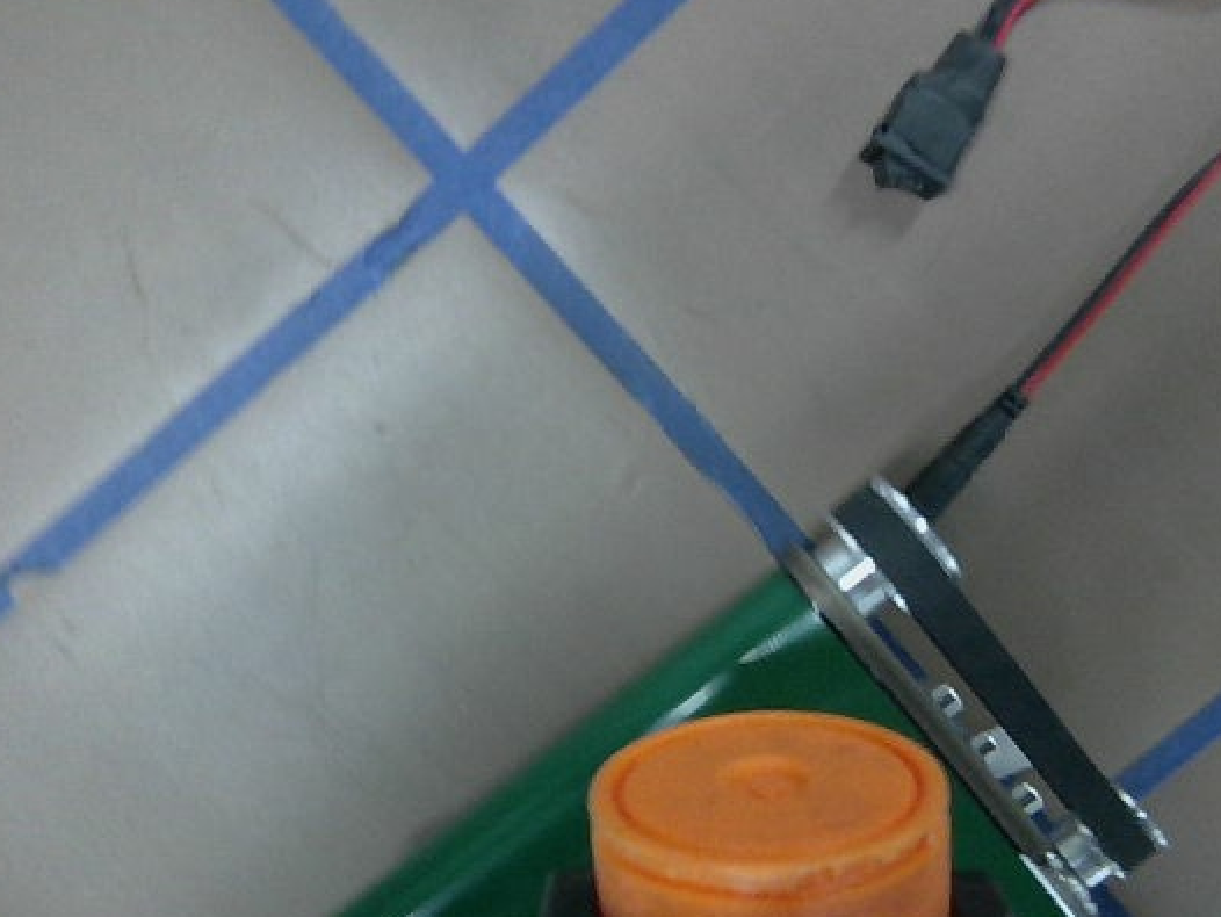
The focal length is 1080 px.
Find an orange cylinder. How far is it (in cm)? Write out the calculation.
Pixel: (774, 843)
Opposite edges: (602, 904), (948, 904)
Apparent span = 948 − 602 = 346 px
Physical span ≈ 4.3 cm
Distance from the camera = focal length × physical span ÷ apparent span = 1080 × 4.3 ÷ 346 = 13.4 cm
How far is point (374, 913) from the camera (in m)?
0.22
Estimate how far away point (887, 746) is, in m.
0.15
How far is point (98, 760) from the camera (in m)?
0.29
